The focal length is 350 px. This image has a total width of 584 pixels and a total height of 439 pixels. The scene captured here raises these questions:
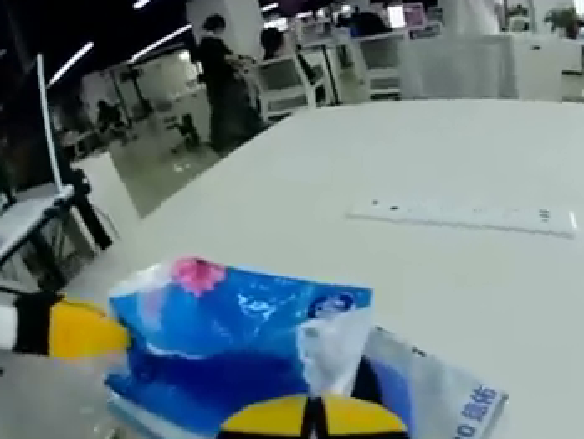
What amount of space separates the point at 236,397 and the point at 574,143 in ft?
2.191

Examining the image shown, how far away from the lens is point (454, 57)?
1038mm

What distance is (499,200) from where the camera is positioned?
39.8 cm

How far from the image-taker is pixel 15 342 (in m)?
0.119

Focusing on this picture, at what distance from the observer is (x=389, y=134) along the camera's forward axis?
707 millimetres

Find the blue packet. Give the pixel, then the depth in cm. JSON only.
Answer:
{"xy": [236, 337], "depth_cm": 16.1}

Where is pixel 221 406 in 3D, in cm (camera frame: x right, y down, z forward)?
(-3.3, 8.5, 14.3)

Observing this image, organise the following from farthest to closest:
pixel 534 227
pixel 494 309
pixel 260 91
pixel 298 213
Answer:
pixel 260 91 > pixel 298 213 > pixel 534 227 > pixel 494 309

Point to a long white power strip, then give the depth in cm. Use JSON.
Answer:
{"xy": [462, 216], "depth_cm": 39.3}

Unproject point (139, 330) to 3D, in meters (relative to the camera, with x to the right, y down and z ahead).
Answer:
(-0.082, 0.058, 0.168)

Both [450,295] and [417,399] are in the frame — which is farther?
[450,295]

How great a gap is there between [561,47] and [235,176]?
120.01 inches

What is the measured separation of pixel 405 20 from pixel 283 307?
3.322 metres

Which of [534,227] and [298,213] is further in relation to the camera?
[298,213]

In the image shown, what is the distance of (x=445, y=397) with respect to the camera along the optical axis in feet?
0.648

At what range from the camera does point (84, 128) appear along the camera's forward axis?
15.506 feet

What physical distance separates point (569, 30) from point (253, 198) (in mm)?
3288

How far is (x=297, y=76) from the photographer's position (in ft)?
8.714

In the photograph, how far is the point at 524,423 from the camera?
0.170 metres
